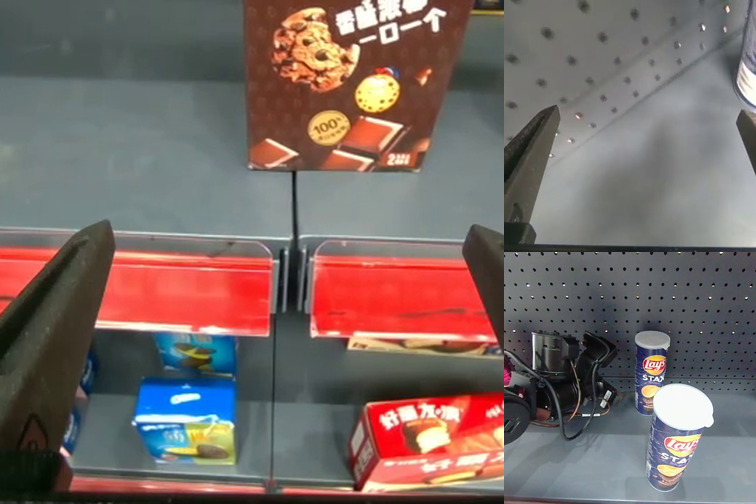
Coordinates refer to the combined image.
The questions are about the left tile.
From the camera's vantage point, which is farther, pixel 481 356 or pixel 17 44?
pixel 481 356

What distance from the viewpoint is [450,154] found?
0.838 feet

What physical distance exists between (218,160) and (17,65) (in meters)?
0.179

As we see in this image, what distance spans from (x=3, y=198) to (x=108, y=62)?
0.135m

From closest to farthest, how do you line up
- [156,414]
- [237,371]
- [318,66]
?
[318,66] < [156,414] < [237,371]

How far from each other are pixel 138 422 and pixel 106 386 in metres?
0.179

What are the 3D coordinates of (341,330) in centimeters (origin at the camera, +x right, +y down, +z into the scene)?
(4.4, 3.9, 22.7)

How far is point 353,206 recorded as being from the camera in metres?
0.232

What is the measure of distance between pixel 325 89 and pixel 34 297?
0.556ft

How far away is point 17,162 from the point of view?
0.257 m

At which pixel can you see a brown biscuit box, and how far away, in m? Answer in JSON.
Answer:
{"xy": [353, 78], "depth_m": 0.210}

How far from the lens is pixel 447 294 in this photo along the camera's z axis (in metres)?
0.218

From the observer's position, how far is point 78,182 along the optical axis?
0.246 metres

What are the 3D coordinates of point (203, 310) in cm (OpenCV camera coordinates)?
(-2.4, 2.9, 22.9)

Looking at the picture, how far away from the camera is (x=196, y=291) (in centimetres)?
22.5

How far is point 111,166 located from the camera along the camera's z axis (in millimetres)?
254

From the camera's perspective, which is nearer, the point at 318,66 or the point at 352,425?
the point at 318,66

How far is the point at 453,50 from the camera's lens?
7.79 inches
